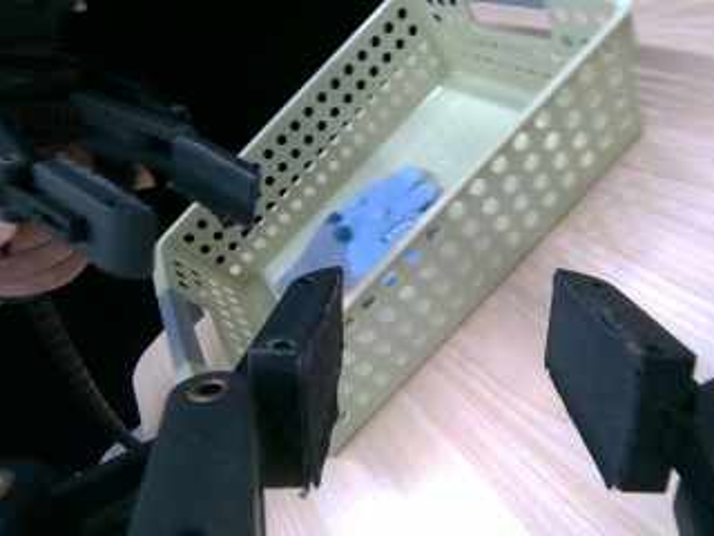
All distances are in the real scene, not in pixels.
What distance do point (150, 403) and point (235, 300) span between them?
12.6 centimetres

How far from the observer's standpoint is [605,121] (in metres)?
0.247

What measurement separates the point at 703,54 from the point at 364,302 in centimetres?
25.2

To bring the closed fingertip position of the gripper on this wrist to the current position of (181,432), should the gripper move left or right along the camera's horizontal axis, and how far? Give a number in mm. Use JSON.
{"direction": "left", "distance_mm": 40}

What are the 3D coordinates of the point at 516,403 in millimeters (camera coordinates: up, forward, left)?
(-67, 234, -79)

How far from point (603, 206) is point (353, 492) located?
0.210 meters

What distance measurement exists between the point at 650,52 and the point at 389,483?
0.310 m

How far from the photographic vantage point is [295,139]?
38.8cm

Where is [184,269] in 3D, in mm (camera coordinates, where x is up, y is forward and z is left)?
(-1, 379, 130)

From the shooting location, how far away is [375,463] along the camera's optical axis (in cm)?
26.6

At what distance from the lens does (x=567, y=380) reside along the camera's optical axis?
0.291 ft

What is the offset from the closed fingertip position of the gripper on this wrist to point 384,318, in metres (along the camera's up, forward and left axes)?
(-0.019, 0.133, 0.004)

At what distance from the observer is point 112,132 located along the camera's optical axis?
0.208 metres

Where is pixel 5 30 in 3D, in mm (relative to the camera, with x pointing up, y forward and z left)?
(92, 199, 135)

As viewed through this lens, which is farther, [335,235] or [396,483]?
[335,235]

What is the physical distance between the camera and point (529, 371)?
23.8 centimetres

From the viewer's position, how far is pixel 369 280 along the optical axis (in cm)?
22.0

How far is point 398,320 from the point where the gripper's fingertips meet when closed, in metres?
0.138

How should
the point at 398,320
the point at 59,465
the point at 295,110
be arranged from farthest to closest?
the point at 59,465 > the point at 295,110 > the point at 398,320

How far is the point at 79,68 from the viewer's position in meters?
0.218

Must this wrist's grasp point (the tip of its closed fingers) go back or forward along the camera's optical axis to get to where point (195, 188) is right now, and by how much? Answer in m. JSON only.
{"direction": "forward", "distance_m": 0.091}

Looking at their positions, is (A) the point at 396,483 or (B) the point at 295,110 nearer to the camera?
(A) the point at 396,483

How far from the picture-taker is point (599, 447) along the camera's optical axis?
0.077 meters

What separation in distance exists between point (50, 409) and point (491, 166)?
1307 millimetres

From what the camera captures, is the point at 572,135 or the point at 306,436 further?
the point at 572,135

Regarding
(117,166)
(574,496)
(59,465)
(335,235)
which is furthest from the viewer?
(59,465)
